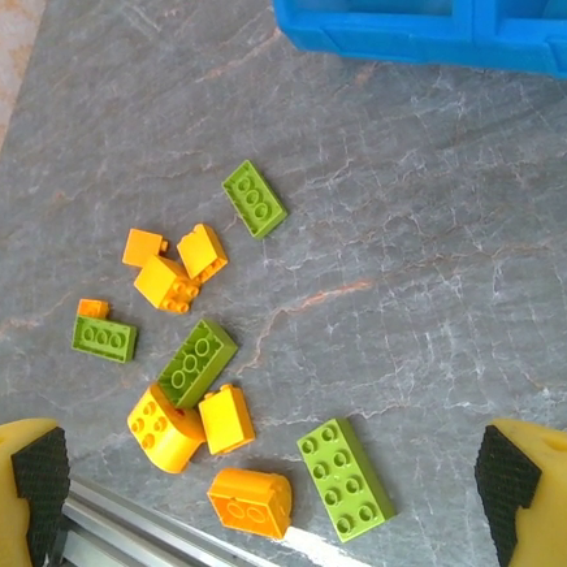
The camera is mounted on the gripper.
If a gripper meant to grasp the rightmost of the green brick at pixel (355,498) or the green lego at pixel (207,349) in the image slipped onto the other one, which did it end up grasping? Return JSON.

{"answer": "the green lego"}

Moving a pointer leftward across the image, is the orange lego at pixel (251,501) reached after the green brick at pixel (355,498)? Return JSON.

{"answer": "yes"}

